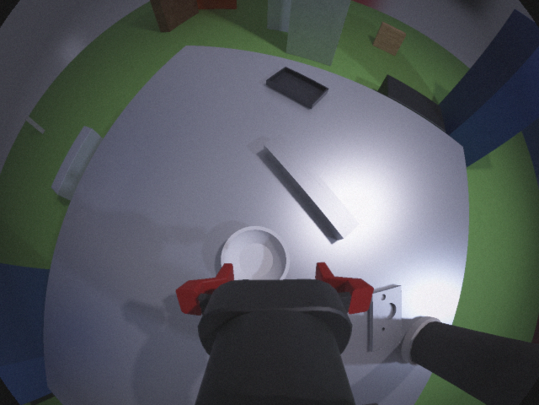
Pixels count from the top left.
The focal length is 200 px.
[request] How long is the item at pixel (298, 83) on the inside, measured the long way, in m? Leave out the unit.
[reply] 0.098
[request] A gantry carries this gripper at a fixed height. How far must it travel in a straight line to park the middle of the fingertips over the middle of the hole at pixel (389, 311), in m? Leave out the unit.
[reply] 0.191
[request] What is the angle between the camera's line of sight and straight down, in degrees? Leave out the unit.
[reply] 17
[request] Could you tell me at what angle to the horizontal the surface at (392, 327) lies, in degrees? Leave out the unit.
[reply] 0
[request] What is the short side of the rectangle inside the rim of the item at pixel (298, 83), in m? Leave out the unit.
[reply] 0.058
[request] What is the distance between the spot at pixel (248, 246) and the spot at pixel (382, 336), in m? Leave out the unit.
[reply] 0.243
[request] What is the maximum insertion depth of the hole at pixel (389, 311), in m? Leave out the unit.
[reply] 0.006
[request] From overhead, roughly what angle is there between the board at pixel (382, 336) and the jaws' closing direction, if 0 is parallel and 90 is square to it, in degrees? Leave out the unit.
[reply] 87
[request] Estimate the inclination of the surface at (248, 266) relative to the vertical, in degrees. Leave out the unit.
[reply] 90
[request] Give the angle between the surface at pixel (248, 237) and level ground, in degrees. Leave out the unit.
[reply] 53
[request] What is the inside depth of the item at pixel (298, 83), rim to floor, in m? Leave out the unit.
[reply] 0.010
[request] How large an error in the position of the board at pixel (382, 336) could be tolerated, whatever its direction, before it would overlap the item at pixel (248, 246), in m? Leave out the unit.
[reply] 0.130
